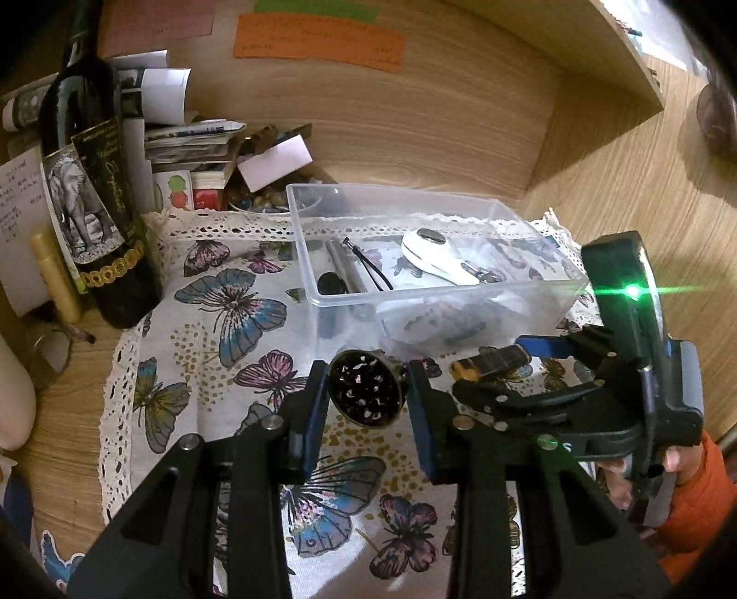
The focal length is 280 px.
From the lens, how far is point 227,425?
13.9cm

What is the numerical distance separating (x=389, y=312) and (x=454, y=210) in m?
0.231

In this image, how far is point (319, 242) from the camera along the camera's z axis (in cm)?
29.6

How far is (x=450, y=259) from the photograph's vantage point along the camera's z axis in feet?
0.890

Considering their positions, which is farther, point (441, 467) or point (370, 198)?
point (370, 198)

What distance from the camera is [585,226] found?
0.362 meters

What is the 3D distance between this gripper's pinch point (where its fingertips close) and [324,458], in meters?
0.063

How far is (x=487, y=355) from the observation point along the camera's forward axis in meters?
0.209

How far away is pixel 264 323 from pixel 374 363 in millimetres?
120

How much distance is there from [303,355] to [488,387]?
0.124m

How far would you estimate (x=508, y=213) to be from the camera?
0.988 ft

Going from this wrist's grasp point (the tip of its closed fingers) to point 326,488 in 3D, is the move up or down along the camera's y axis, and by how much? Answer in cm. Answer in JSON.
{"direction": "down", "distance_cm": 6.9}

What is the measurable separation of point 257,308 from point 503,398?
0.184 meters

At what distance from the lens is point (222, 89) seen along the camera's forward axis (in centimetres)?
22.5

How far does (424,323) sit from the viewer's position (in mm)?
172

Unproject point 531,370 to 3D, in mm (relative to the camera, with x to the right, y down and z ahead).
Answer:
(146, 65, 217)

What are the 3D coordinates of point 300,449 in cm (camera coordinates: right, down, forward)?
(-1.9, 4.2, 6.9)

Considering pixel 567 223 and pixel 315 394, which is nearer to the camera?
pixel 315 394

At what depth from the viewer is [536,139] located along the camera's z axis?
15.66 inches

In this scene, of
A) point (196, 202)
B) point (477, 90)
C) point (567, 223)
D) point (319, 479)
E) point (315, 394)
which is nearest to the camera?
point (315, 394)

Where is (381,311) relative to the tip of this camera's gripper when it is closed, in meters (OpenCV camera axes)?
(0.007, -0.028, 0.020)

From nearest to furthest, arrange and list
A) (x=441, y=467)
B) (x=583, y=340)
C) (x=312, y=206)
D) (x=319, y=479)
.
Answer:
(x=441, y=467)
(x=319, y=479)
(x=583, y=340)
(x=312, y=206)

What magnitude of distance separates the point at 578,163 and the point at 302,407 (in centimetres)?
53.2

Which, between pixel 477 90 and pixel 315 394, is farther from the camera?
pixel 477 90

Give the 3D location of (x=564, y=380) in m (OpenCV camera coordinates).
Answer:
(0.187, 0.079, 0.214)

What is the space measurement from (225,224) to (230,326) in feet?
0.348

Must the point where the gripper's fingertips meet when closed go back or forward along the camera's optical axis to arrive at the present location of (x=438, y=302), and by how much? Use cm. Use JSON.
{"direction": "forward", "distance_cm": 2.9}
